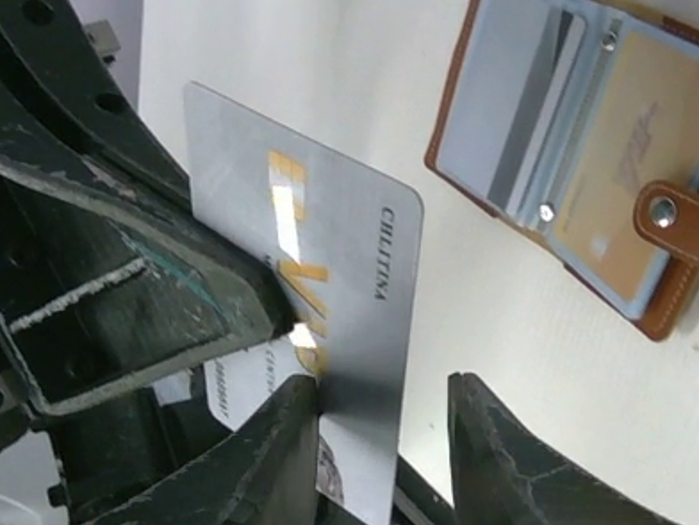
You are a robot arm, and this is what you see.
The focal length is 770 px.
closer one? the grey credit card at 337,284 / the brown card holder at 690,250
grey credit card
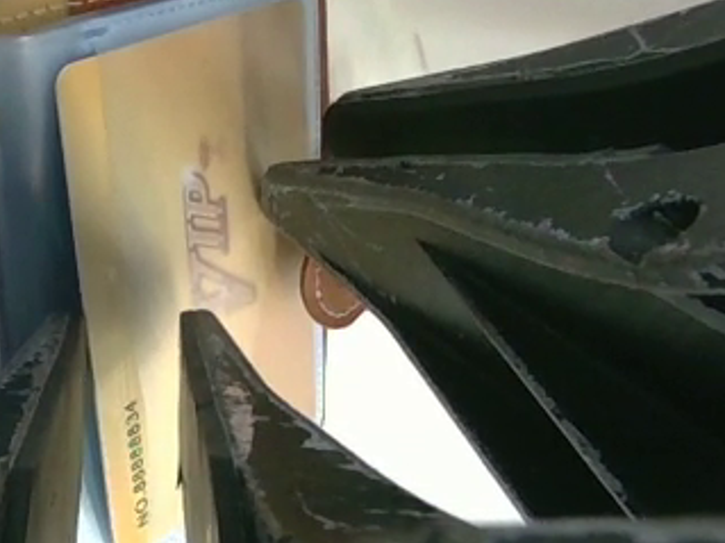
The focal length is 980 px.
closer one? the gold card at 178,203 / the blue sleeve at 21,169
blue sleeve
